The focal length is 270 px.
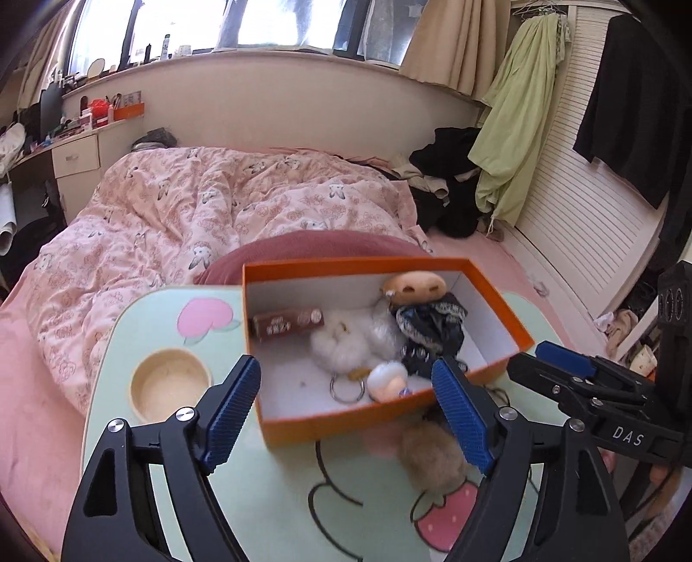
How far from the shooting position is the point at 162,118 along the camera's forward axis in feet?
3.007

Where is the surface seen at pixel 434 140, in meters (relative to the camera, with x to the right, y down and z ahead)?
(0.496, -0.820, 1.241)

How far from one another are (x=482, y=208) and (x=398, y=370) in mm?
1068

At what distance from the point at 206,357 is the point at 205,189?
600 mm

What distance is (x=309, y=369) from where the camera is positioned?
8.38 inches

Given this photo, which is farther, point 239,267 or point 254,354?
point 239,267

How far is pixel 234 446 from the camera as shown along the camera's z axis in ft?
0.502

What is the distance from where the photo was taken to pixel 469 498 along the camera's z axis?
146mm

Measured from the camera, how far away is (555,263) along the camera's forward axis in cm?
77.9

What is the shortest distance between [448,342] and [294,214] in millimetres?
507

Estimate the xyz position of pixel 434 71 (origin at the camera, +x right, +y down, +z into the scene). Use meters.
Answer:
(0.422, -1.027, 0.885)

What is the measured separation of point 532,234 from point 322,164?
91.8 cm

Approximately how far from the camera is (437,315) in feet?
0.707

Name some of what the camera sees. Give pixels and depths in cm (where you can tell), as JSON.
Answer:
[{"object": "orange box", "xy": [389, 415]}, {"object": "pink quilt", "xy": [216, 216], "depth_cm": 55.4}, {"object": "tan plush toy", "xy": [413, 288], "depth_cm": 21.9}, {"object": "white fluffy keychain", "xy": [346, 342], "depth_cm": 21.2}, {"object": "dark lace-trimmed cloth", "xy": [428, 329]}, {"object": "brown bar", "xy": [288, 322], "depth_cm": 19.9}]

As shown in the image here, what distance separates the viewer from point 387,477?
158 mm

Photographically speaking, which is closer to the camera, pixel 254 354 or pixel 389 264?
pixel 254 354

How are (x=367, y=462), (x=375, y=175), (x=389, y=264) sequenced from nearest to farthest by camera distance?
(x=367, y=462), (x=389, y=264), (x=375, y=175)

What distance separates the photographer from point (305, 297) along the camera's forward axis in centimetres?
23.4
